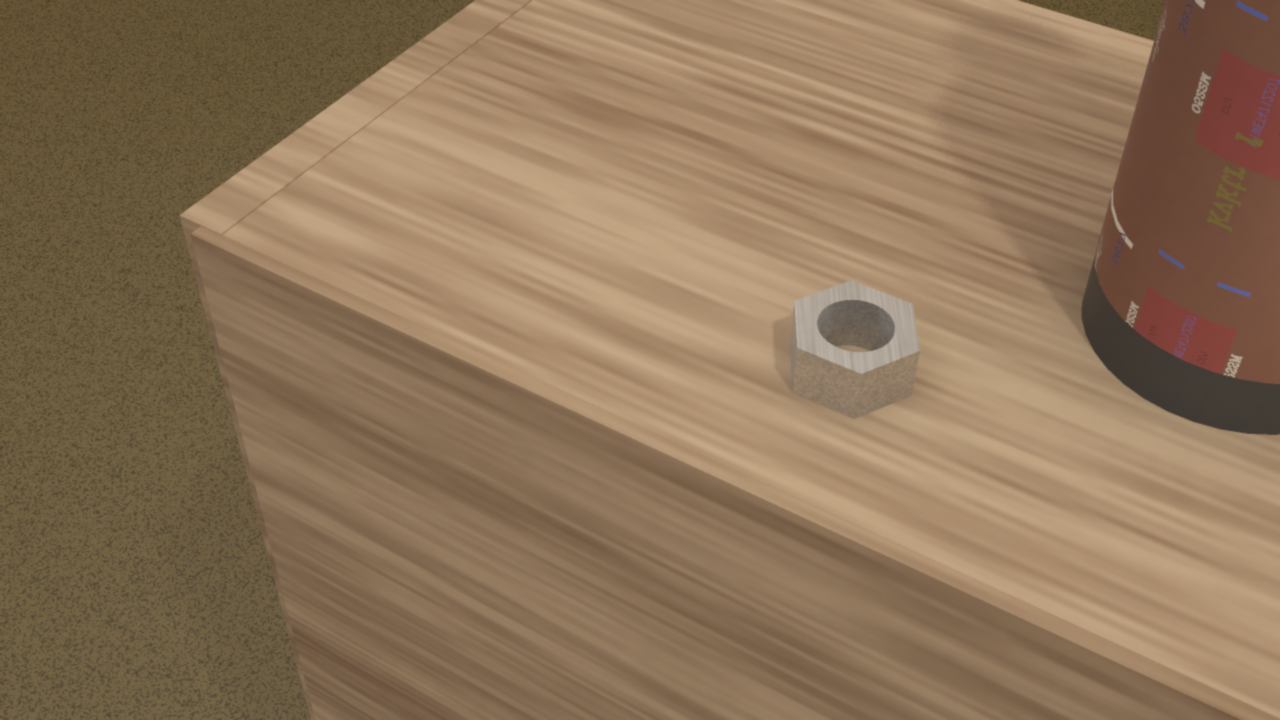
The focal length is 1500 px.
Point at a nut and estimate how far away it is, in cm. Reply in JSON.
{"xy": [857, 327], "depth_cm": 33.2}
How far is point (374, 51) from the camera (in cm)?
138.0
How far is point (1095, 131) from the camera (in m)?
0.396
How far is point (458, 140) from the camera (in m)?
0.391
